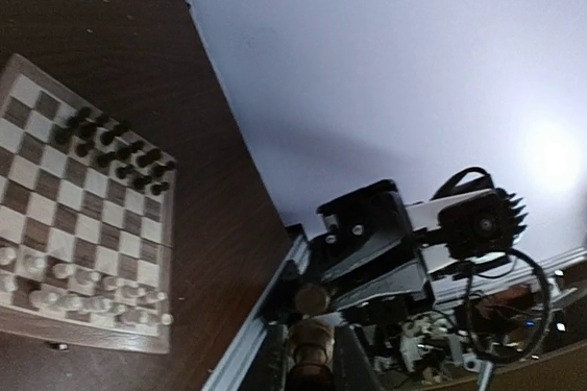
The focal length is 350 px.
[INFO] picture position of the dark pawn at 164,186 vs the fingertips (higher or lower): higher
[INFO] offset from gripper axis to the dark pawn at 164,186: 20.4 cm left, then 13.9 cm down
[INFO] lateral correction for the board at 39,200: left
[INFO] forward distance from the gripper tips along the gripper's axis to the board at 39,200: 17.8 cm
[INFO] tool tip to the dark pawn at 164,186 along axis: 34.3 cm
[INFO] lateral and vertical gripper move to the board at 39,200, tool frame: 27.7 cm left, then 7.0 cm down
